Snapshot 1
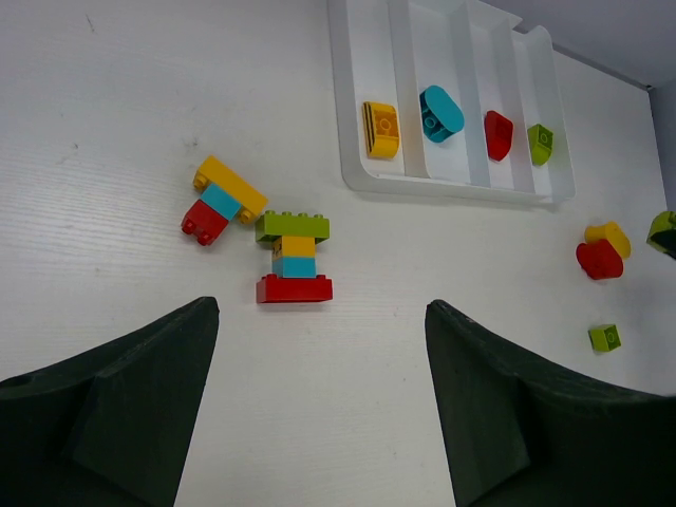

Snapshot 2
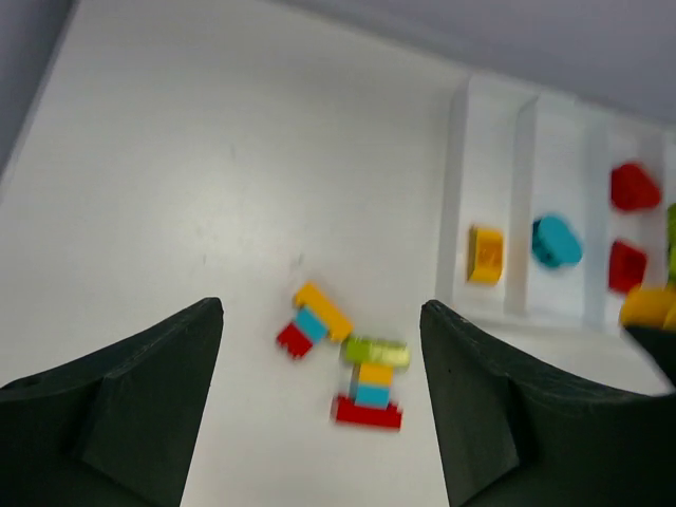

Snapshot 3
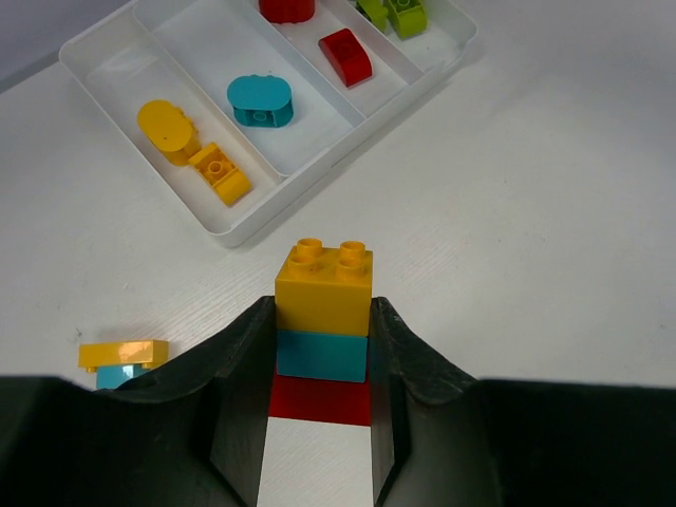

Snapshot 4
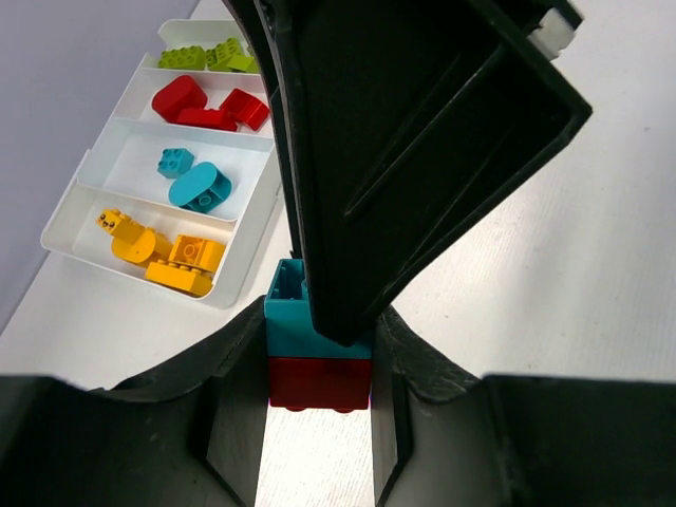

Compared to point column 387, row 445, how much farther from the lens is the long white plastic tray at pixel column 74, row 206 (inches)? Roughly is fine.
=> 17 inches
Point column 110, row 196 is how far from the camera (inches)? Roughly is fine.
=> 20 inches
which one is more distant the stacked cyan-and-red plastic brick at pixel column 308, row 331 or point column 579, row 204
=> Point column 579, row 204
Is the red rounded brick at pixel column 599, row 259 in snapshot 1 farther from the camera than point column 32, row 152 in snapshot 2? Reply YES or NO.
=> YES
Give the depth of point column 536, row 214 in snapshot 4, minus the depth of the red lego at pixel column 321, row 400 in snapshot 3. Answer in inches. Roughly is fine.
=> 8 inches
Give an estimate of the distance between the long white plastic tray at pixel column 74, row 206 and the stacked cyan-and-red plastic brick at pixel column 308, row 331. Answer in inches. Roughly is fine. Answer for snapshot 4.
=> 20 inches
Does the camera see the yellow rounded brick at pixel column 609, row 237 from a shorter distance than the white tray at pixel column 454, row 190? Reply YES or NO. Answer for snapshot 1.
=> NO
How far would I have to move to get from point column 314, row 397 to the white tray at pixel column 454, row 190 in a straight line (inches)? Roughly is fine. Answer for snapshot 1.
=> 11 inches
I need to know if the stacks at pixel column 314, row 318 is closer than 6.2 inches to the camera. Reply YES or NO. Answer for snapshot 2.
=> NO
